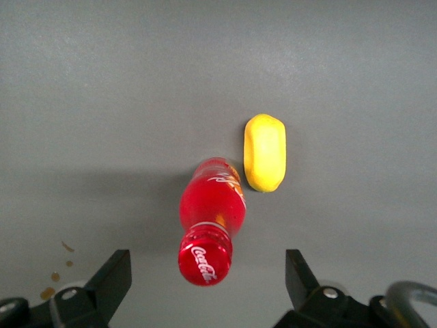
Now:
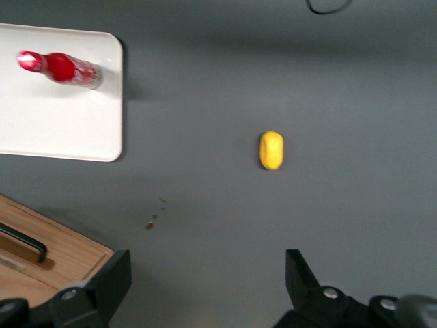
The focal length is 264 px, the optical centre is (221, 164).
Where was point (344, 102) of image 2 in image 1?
[407, 59]
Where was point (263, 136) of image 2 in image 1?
[250, 126]
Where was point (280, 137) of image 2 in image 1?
[281, 126]
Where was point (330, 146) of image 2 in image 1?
[378, 145]
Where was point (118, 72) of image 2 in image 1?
out of view
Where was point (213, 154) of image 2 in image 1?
[155, 162]
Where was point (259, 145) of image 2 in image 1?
[243, 145]
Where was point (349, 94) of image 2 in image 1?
[417, 42]
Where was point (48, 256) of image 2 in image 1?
out of view
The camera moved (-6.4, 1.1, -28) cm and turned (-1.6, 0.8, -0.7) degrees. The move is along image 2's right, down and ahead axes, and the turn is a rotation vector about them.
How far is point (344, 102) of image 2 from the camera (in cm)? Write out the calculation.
In image 1: (407, 59)
Lens distortion: small
Without the rotation = (407, 59) rotated by (1.6, -0.8, 0.7) degrees = (405, 54)
Disparity in x = 405 - 344 = 61 px
Pixels from centre = 405 - 221 = 184 px
Depth = (focal length * move right - pixels from centre * move ahead) / disparity = (264 * (-6.4) - 184 * (-28)) / 61 = (-1689.6 - (-5152)) / 61 = 3462.4 / 61 = 56.8 cm
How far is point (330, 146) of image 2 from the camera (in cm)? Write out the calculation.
In image 1: (378, 145)
Lens distortion: small
Without the rotation = (378, 145) rotated by (1.6, -0.8, 0.7) degrees = (374, 140)
Disparity in x = 374 - 330 = 44 px
Pixels from centre = 374 - 221 = 153 px
Depth = (focal length * move right - pixels from centre * move ahead) / disparity = (264 * (-6.4) - 153 * (-28)) / 44 = (-1689.6 - (-4284)) / 44 = 2594.4 / 44 = 59.0 cm
